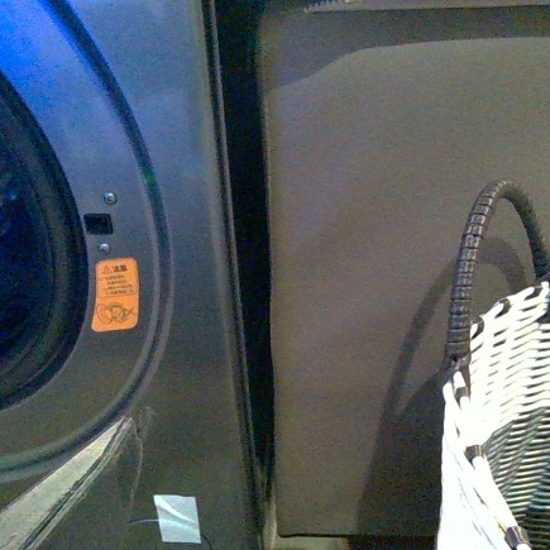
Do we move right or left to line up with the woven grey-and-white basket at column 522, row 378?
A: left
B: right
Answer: B
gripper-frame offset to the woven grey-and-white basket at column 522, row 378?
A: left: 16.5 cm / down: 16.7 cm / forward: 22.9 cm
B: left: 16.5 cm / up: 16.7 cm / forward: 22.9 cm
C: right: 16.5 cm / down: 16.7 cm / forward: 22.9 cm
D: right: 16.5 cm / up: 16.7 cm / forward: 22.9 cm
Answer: C
